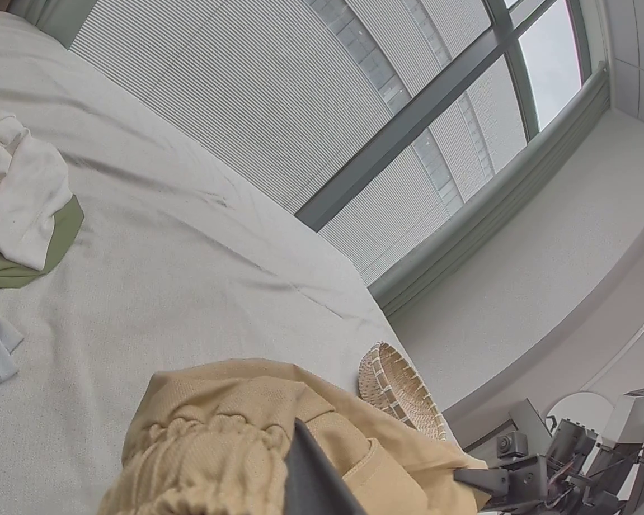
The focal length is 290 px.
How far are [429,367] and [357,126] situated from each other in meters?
1.563

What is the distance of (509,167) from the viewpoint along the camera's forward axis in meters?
1.742

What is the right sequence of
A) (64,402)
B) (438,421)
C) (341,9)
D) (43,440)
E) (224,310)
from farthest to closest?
1. (341,9)
2. (438,421)
3. (224,310)
4. (64,402)
5. (43,440)

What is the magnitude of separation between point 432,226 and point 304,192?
0.906 meters

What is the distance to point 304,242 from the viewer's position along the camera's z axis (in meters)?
1.139

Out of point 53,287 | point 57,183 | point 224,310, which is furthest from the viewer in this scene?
point 224,310

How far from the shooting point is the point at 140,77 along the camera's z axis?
84.8 centimetres

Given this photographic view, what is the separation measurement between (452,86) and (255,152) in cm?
105.7

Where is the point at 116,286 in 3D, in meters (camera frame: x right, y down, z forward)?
(-0.231, 0.032, 0.274)

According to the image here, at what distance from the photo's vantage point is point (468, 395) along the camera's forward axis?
1694mm

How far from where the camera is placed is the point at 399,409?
47.8 cm

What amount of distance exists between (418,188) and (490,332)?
1.034 meters

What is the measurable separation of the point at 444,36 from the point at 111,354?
6.021ft

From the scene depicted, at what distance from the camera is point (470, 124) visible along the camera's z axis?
1.530 m

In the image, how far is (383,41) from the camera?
3.879ft

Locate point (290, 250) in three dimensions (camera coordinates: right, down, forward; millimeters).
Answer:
(-99, -22, 912)

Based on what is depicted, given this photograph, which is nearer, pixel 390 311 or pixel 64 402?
pixel 64 402

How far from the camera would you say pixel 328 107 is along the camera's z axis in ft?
4.229

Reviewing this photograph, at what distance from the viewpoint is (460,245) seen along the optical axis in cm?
192.1

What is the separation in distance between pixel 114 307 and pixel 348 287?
96.9 cm

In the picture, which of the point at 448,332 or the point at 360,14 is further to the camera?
the point at 448,332

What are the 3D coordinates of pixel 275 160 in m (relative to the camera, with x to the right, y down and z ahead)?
(-0.213, -0.463, 1.332)
